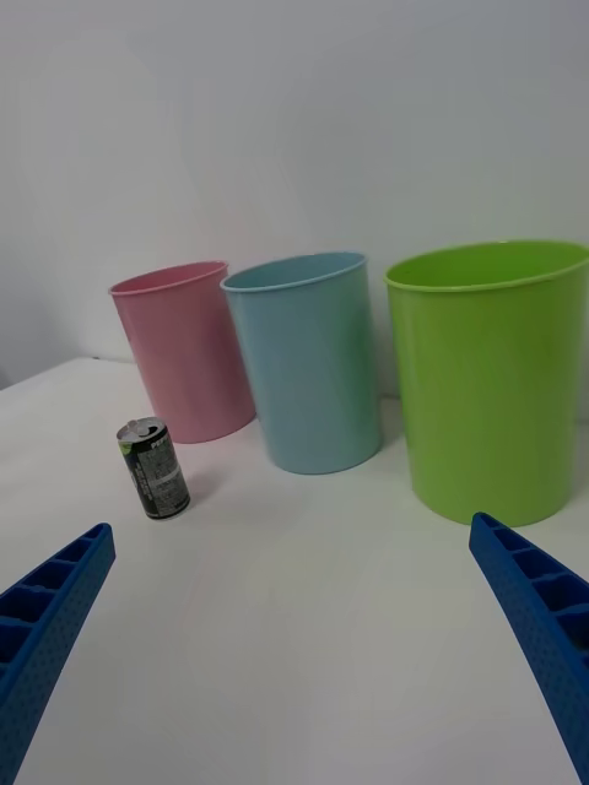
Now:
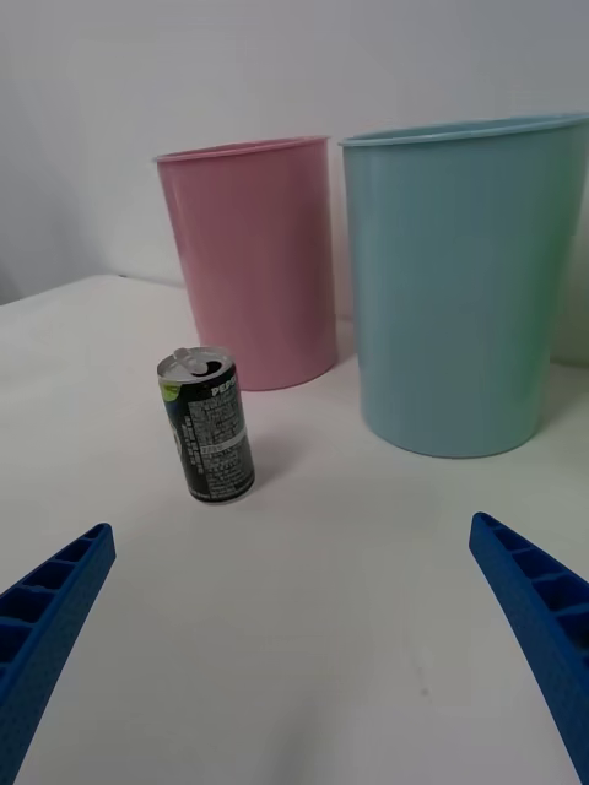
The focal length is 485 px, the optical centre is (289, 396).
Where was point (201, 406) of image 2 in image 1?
[146, 455]
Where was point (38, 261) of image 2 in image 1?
[22, 348]
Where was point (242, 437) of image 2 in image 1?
[176, 473]
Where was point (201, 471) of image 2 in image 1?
[151, 498]
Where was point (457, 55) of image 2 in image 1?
[308, 208]
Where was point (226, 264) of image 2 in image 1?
[164, 357]
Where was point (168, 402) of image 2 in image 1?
[125, 455]
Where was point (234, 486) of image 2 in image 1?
[174, 506]
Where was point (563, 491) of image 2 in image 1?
[382, 488]
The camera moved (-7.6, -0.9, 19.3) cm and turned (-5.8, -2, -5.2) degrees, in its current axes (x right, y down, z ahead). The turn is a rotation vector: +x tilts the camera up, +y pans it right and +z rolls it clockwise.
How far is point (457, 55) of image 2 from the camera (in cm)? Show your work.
Same point in image 1: (308, 208)
Lens distortion: too large to triangulate
Estimated depth ≈ 42.4 cm
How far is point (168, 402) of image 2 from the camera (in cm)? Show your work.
Same point in image 1: (125, 455)
Lens distortion: small
With the camera's turn undone = (125, 455) rotated by (5.8, 2, 5.2) degrees = (142, 391)
Parallax in x = 142 − 168 = -26 px
Pixels from centre = 142 − 289 = -147 px
Depth = (focal length × move right − pixels from centre × move ahead) ÷ parallax = (485 × (-7.6) − (-147) × 19.3) ÷ (-26) = (-3686 − (-2837.1)) ÷ (-26) = -848.9 ÷ (-26) = 32.6 cm
